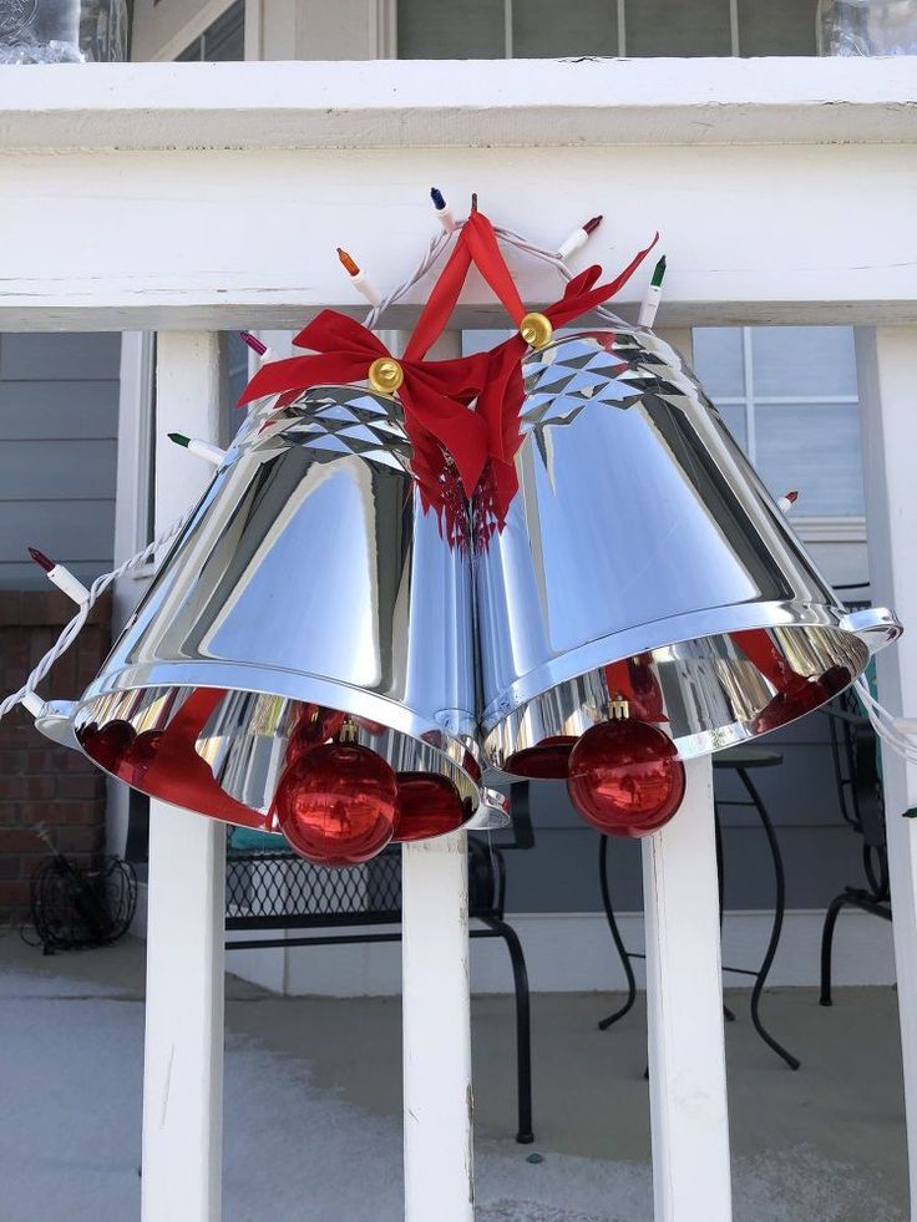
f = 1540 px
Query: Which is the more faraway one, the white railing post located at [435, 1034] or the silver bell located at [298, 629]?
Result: white railing post
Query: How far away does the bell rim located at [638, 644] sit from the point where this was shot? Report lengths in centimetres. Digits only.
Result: 70.9
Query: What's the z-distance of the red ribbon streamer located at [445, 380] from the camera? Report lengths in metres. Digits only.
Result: 0.817
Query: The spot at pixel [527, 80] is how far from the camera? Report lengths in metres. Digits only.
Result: 0.845
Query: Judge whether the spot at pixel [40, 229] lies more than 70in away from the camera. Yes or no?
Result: no
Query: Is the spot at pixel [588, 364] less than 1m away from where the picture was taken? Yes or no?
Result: yes
